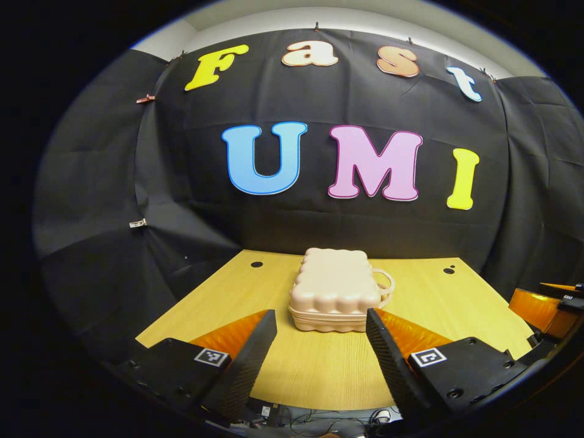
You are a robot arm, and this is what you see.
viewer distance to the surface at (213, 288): 64.9 centimeters
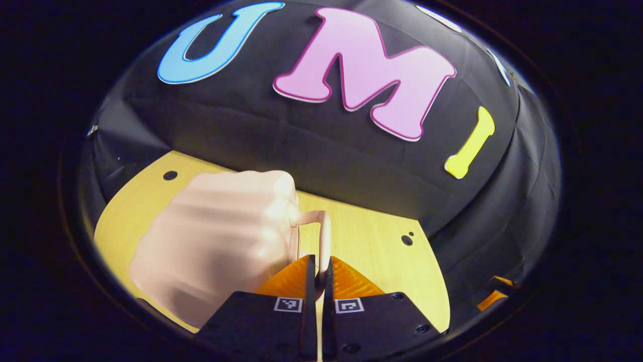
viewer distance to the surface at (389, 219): 60.1 centimeters
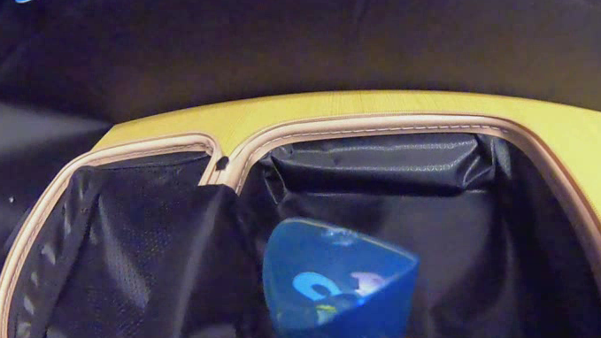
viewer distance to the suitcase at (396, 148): 21.0 centimeters
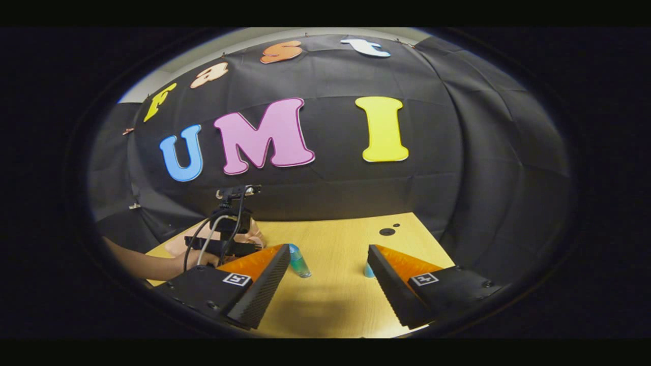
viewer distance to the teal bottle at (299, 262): 29.6 centimeters
